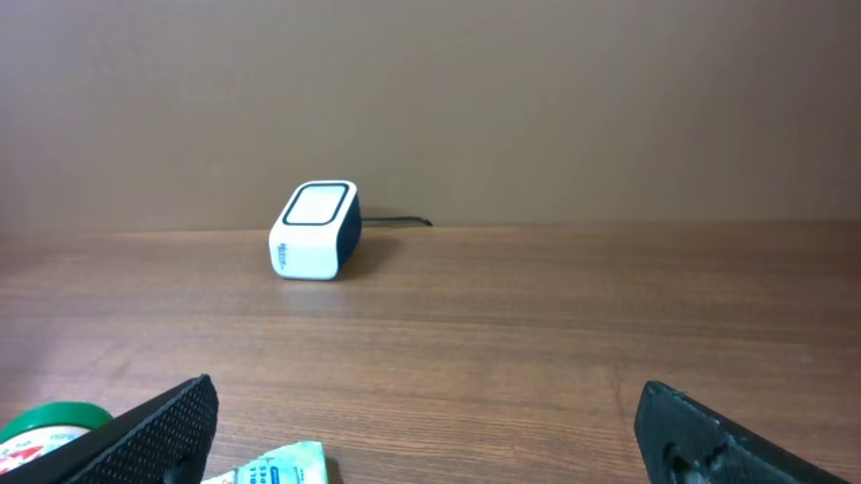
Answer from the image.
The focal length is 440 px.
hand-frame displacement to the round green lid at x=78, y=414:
left by 22 cm; down by 14 cm; forward by 13 cm
